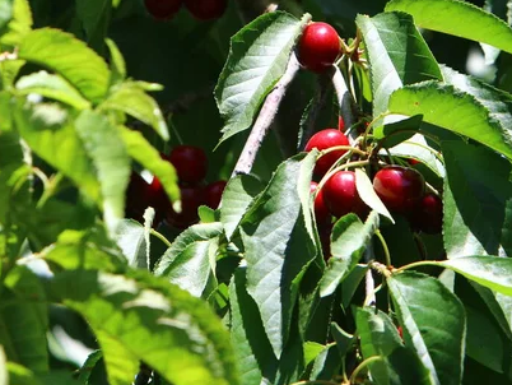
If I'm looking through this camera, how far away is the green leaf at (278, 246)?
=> ~770 millimetres.
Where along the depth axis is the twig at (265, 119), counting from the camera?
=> ~880 millimetres.
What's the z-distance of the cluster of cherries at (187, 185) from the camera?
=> ~998 millimetres.
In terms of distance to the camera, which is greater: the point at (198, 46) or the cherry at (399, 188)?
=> The point at (198, 46).
